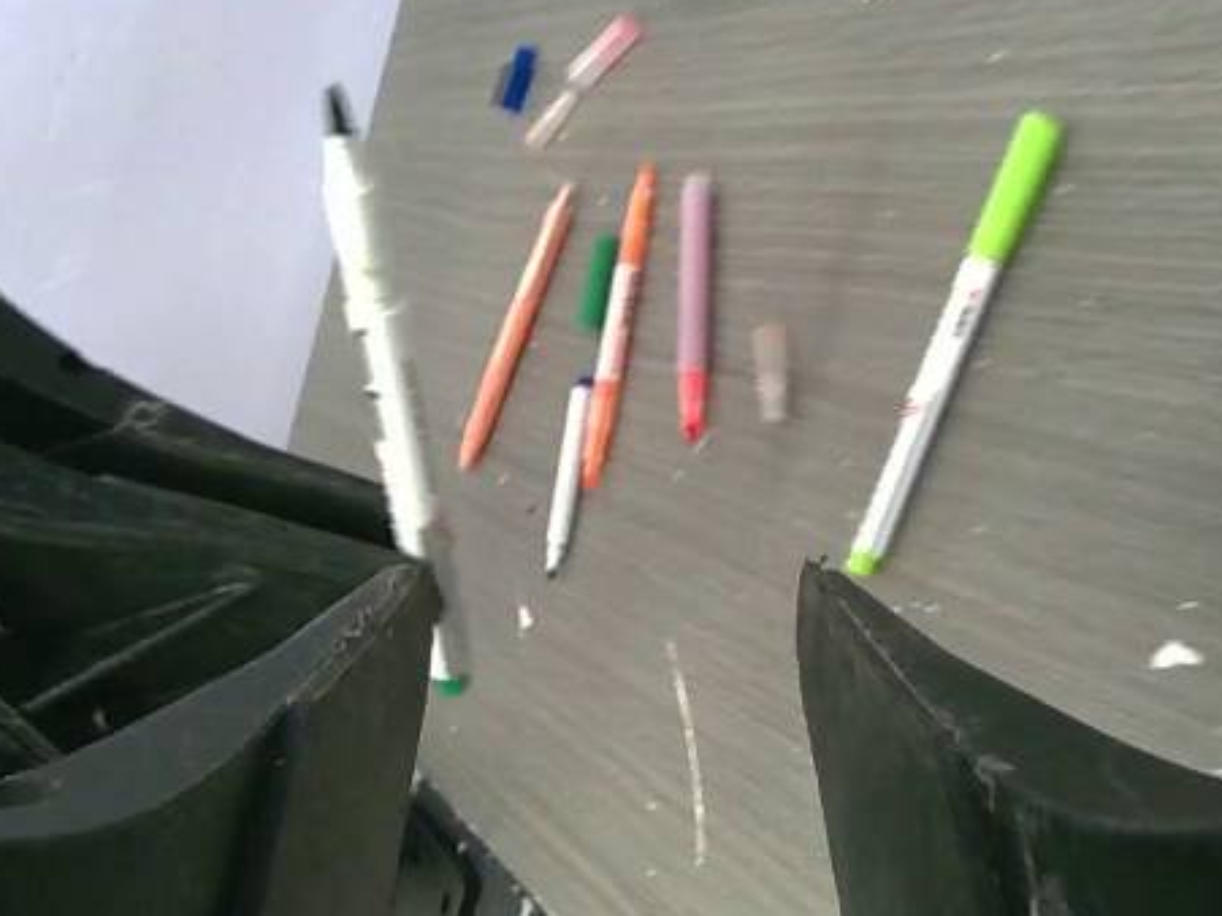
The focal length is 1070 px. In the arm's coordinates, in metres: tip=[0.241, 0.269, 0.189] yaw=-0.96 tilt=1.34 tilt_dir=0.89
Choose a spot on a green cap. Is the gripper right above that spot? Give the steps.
Green cap: pixel (1033, 144)
Going straight down, the gripper lands at: (1165, 683)
Gap right in the image ≈ -0.003 m
Gap up in the image ≈ 0.146 m
Image right, in the arm's axes = (cos(yaw), sin(yaw)) = (cos(-0.96), sin(-0.96)) = (0.574, -0.819)
Image up, in the arm's axes = (-sin(yaw), cos(yaw)) = (0.819, 0.574)
Move = gap right × image right + gap up × image up = -0.003 × (0.574, -0.819) + 0.146 × (0.819, 0.574) = (0.118, 0.086) m
Target = tip + move = (0.241, 0.269) + (0.118, 0.086) = (0.359, 0.355) m
Length of the move = √(0.118² + 0.086²) = 0.146 m
Lined up (within 0.02 m)? 0.146 ≥ 0.02, so no
